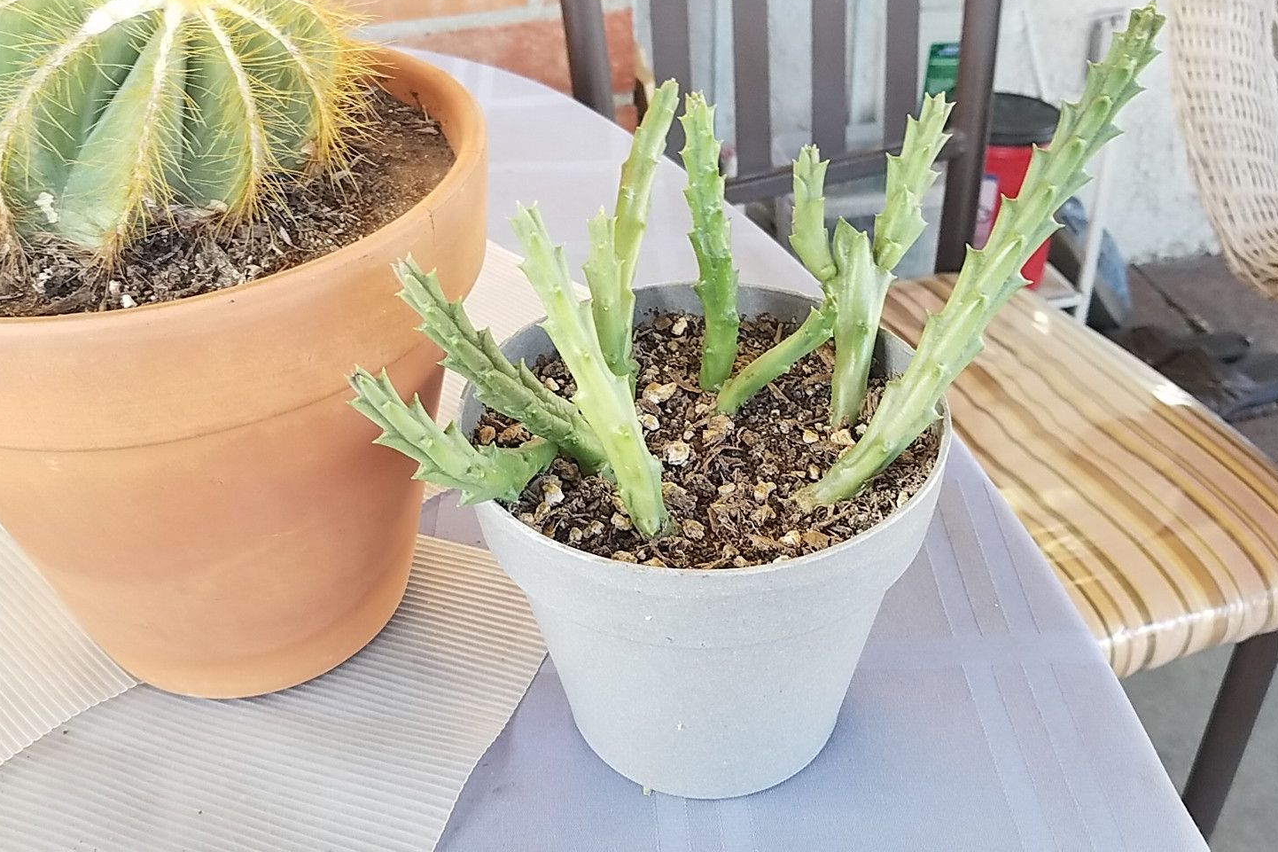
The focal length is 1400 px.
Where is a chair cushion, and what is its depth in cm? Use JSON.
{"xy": [1136, 488], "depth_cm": 101.9}
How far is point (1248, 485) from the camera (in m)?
1.00
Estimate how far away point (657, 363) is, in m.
0.52
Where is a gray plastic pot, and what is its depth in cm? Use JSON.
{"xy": [705, 628], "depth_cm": 42.0}
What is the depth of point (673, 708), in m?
0.46
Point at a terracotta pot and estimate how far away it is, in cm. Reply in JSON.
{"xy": [185, 426], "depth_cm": 44.1}
